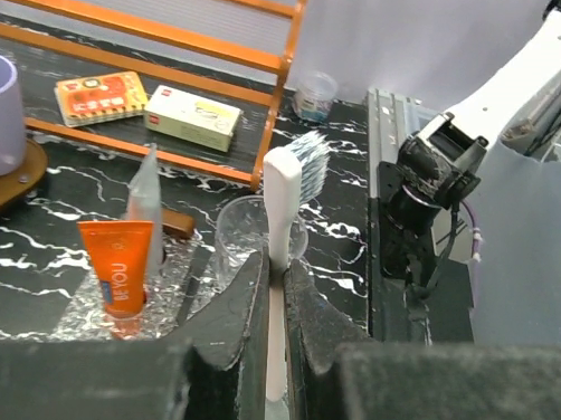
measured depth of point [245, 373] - 6 cm
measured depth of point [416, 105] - 77 cm
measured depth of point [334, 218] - 55 cm
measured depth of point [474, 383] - 3 cm
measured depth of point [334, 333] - 8 cm
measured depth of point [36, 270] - 42 cm
